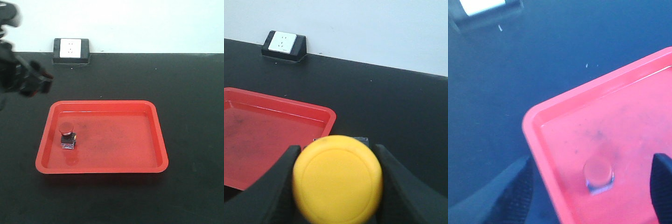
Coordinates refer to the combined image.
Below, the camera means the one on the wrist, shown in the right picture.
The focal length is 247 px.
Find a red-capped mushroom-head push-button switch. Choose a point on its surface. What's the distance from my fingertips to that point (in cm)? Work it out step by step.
Where the fingertips would meet: at (594, 170), depth ≈ 12.0 cm
Red-capped mushroom-head push-button switch: at (598, 175), depth ≈ 32.0 cm
Ahead = object depth - fingertip depth = 32.0 - 12.0 = 20.0 cm
Right of the fingertips ≈ 0.6 cm
Down from the fingertips ≈ 5.5 cm
Total distance = √(ahead² + right² + down²) = √(20.0² + 0.6² + 5.5²) = 20.8 cm
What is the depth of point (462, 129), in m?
0.447
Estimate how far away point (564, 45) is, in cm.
53.6
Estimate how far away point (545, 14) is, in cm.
58.5
